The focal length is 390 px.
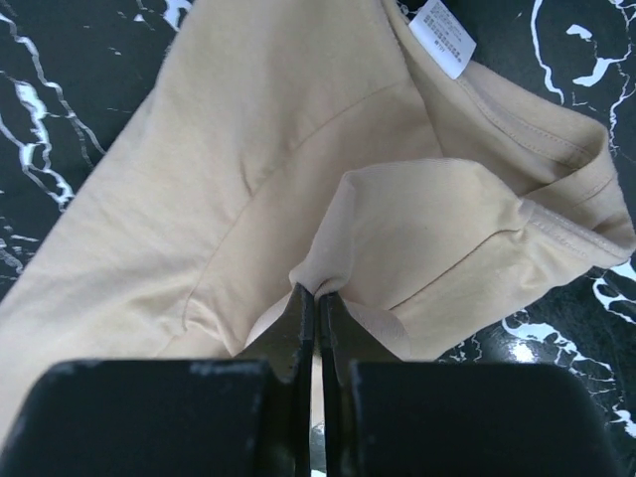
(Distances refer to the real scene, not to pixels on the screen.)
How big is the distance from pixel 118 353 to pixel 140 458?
30.8 centimetres

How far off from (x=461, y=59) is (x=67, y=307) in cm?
30.1

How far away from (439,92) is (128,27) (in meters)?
0.161

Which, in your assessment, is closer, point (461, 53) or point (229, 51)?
point (461, 53)

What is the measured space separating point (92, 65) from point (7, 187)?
10.7cm

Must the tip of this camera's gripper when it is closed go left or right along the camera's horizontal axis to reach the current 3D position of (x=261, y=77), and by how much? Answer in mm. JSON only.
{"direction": "left", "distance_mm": 29}

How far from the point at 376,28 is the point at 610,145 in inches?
5.23

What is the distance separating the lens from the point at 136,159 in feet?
0.738

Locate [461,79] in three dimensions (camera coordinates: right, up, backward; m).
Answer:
(0.063, 0.074, -0.174)

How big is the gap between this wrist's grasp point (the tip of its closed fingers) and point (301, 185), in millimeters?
88

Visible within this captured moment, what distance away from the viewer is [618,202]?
0.615 ft

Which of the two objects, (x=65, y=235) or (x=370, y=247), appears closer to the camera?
(x=370, y=247)

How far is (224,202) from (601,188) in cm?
19.6

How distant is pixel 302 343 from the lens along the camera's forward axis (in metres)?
0.089

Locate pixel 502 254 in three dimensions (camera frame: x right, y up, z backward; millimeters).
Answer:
(91, -6, -195)

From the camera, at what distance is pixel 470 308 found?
215 mm

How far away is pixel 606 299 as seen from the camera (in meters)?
0.233

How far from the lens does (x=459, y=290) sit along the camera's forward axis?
210 mm

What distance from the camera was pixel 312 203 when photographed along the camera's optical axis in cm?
22.4

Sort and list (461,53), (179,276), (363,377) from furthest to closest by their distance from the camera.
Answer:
(179,276), (461,53), (363,377)

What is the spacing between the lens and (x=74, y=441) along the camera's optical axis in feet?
0.100

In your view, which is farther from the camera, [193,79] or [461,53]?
[193,79]

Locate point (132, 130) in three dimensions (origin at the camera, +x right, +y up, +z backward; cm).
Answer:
(-10.8, 6.4, -21.9)

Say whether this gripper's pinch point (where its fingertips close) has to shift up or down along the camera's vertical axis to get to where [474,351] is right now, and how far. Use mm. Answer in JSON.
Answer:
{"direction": "down", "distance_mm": 54}

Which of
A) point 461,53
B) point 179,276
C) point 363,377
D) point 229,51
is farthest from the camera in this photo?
point 179,276

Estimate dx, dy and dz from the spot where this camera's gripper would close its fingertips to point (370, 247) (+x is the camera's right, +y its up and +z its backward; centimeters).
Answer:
(2.5, 1.7, -4.3)

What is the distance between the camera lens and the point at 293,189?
0.727 feet
